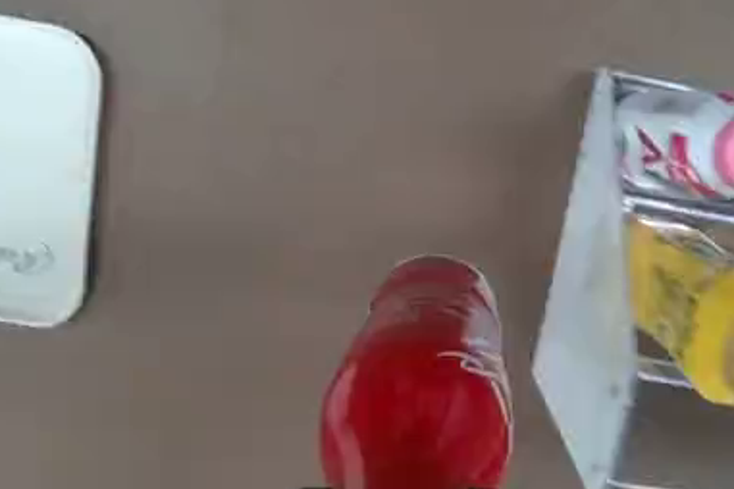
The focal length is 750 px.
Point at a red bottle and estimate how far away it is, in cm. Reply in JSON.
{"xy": [419, 399], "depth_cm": 18.1}
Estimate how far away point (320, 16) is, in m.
0.532
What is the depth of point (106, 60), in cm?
53.4
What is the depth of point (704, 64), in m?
0.548
